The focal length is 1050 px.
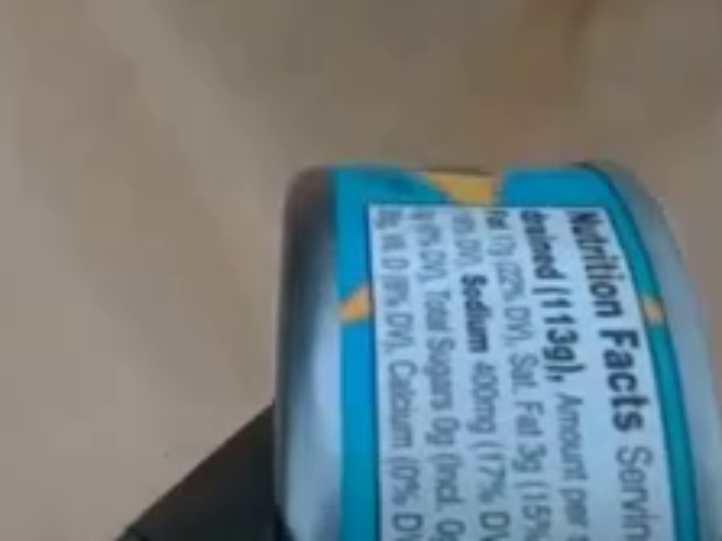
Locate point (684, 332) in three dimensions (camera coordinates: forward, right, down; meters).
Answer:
(0.087, 0.027, 0.005)

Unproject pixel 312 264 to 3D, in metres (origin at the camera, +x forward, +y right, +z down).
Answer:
(0.091, -0.004, -0.001)

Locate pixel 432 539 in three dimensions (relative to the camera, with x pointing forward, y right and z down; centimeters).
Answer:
(7.6, 0.5, 2.0)

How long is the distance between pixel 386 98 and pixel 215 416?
0.478ft

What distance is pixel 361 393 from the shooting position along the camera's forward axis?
0.266 ft

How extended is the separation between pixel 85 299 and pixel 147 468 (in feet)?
0.19

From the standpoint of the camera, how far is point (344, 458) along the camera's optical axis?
0.08 m

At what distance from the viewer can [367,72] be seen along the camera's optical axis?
40.9 centimetres

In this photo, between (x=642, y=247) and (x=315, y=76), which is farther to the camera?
(x=315, y=76)

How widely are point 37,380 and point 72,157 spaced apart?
0.08 meters

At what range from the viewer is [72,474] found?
311 mm

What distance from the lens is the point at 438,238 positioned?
9.3cm

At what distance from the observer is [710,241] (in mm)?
440

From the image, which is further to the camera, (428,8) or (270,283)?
(428,8)

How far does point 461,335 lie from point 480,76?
0.36m

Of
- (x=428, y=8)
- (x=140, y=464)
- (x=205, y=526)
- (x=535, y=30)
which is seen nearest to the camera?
(x=205, y=526)

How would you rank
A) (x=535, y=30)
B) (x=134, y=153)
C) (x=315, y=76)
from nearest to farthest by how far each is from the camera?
(x=535, y=30), (x=134, y=153), (x=315, y=76)

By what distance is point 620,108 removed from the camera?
442 millimetres

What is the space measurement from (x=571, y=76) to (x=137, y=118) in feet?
0.61

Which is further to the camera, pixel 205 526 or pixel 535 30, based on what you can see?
pixel 535 30

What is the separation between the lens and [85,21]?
1.224ft

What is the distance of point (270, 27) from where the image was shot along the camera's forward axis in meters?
0.40

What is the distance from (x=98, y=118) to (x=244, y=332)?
0.292ft
